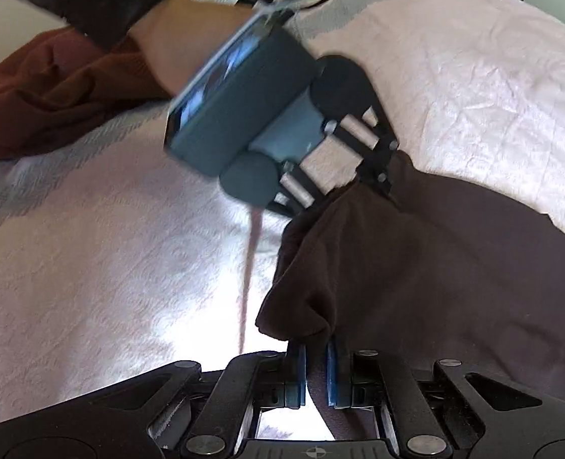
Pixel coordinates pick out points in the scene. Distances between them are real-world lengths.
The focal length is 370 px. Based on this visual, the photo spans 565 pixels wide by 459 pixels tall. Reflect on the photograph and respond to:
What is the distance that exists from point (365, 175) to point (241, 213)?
0.093m

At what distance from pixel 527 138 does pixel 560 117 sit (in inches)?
3.84

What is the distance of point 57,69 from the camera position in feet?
1.270

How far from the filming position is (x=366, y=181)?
0.248 meters

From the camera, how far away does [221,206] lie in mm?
278

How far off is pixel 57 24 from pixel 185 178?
1498 mm

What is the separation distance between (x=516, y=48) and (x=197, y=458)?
636mm

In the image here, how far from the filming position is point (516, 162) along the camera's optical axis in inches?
11.49

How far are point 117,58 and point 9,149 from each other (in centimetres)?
15.1

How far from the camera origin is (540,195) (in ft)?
0.884

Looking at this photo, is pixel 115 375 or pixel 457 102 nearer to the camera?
pixel 115 375

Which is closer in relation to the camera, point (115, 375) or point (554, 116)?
point (115, 375)

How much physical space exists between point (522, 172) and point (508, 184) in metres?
0.029

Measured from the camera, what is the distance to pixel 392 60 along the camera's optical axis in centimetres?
38.2

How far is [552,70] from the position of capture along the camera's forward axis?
0.423 meters

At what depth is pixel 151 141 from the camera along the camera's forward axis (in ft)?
1.087

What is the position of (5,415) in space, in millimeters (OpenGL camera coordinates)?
(-195, -123, -184)

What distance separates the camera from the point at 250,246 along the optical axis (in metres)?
0.257

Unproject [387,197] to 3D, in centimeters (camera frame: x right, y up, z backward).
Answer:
(7.2, 2.3, -25.2)

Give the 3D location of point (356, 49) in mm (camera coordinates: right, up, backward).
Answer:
(83, 212, -400)
